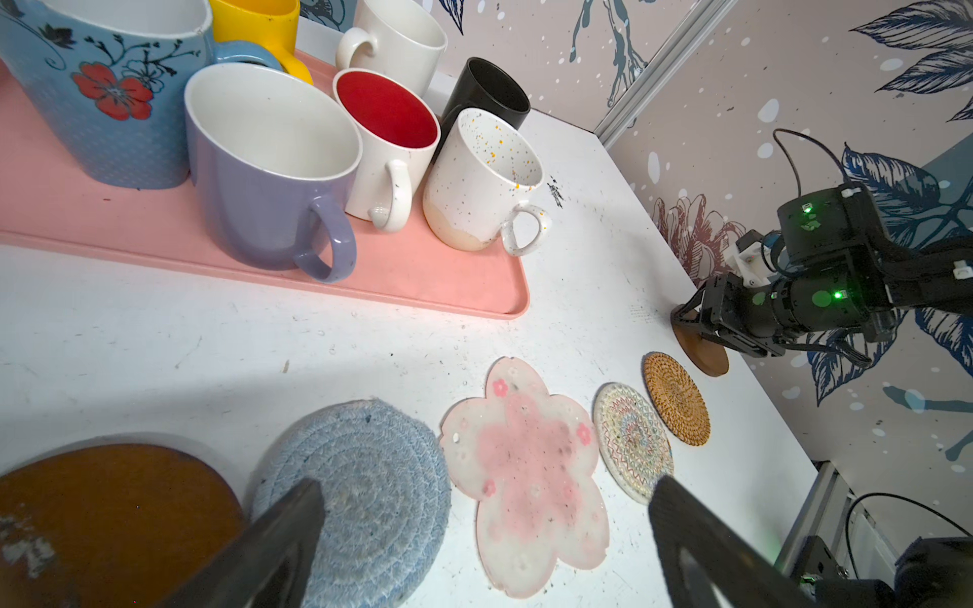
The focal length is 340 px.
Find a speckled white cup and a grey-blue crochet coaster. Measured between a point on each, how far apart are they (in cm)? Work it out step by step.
Speckled white cup: pixel (488, 172), depth ≈ 26.8 cm
Grey-blue crochet coaster: pixel (360, 446), depth ≈ 20.6 cm
Difference across the image ≈ 19.2 cm
Depth difference = 26.8 - 20.6 = 6.2 cm
Total distance = √(difference across the image² + depth difference²) = √(19.2² + 6.2²) = 20.2 cm
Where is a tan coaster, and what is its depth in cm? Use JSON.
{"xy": [677, 400], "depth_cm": 41.0}
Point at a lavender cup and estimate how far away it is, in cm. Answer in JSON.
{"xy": [275, 140], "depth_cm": 23.6}
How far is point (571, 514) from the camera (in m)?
0.263
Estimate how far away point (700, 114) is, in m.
0.673
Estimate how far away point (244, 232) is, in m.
0.204
